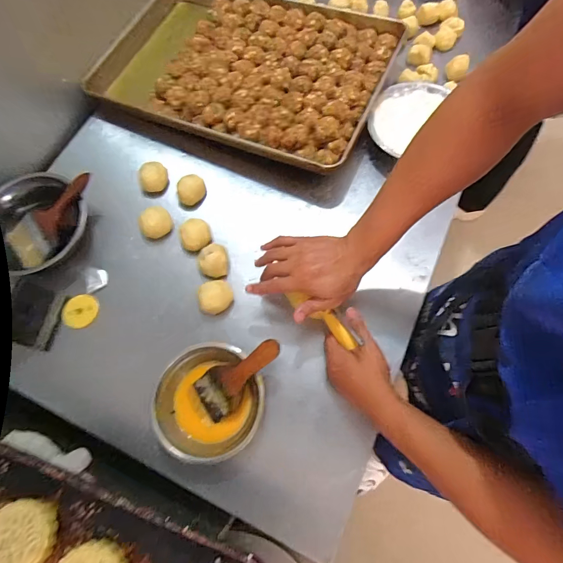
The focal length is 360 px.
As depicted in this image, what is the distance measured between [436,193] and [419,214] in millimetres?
36

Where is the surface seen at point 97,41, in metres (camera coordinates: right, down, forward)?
(-0.384, -0.500, 0.755)

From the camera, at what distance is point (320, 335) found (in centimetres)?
63.0

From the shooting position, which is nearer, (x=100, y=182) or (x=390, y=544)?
(x=100, y=182)

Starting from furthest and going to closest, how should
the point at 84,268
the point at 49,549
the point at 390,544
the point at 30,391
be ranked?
the point at 390,544 → the point at 84,268 → the point at 30,391 → the point at 49,549

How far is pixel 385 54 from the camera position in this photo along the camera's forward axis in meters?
0.73

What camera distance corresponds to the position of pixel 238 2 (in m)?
0.79

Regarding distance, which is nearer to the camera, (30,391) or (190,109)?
(30,391)

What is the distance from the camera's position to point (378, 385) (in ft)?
1.60

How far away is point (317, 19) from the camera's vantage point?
29.68 inches

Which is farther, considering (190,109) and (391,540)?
(391,540)

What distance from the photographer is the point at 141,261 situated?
66.6 centimetres

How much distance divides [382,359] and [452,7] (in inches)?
32.39

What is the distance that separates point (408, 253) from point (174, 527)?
540mm

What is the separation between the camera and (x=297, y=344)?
1.971ft

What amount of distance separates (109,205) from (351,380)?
0.53 meters

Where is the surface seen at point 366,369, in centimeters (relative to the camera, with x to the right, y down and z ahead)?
(11.8, 12.1, 50.3)

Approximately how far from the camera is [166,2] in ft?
2.81

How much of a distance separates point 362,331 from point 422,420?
13.8 centimetres

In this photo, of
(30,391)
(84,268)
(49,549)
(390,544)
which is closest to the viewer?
(49,549)

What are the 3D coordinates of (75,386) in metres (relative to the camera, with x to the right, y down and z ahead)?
(-0.338, 0.172, 0.595)

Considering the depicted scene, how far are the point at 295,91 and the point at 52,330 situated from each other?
61.7 centimetres

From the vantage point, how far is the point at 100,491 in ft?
1.16
